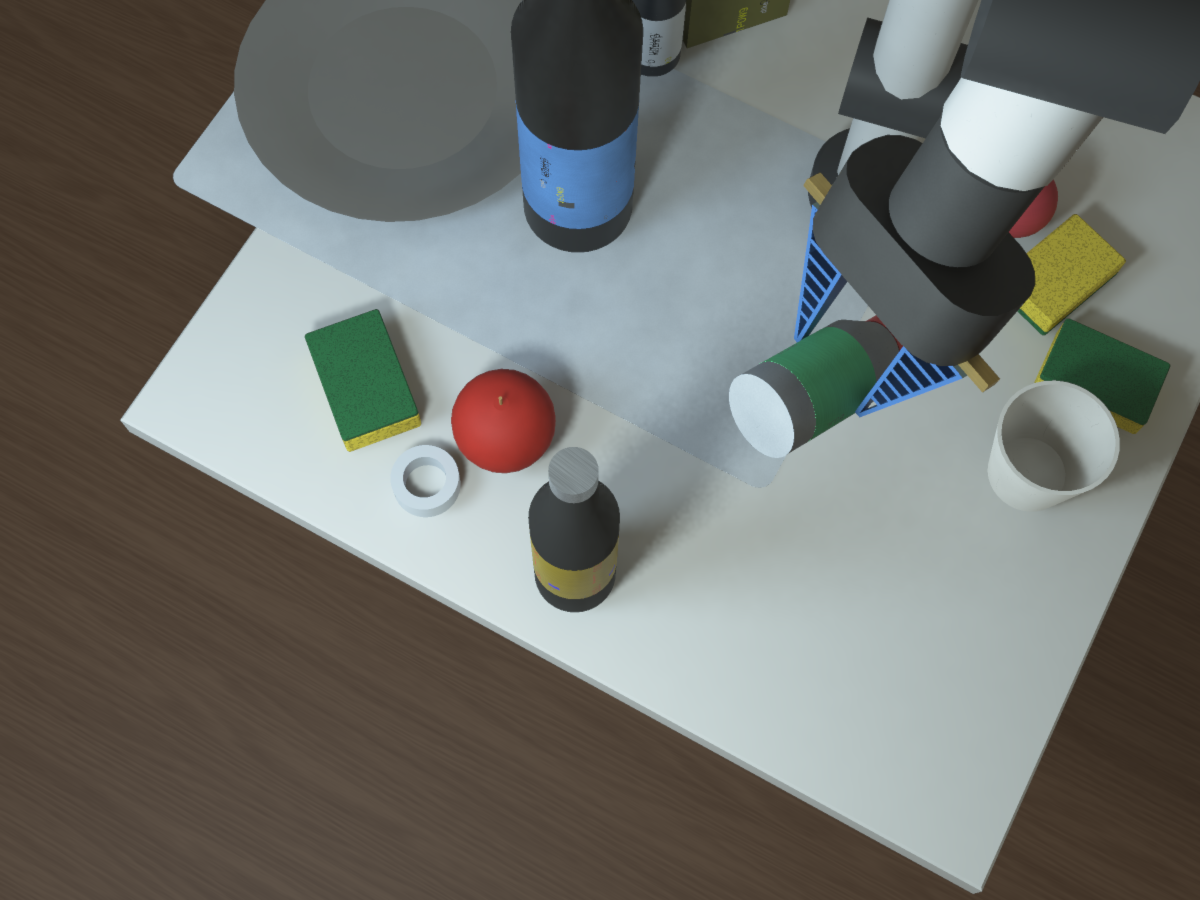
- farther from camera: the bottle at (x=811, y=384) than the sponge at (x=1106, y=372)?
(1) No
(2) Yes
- 1
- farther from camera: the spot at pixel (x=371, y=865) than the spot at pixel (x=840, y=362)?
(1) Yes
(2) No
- 1
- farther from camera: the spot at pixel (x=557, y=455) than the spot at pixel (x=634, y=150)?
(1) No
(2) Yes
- 1
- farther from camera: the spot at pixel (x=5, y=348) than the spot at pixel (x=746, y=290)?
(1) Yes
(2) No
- 1
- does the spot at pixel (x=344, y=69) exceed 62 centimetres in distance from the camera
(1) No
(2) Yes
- 2
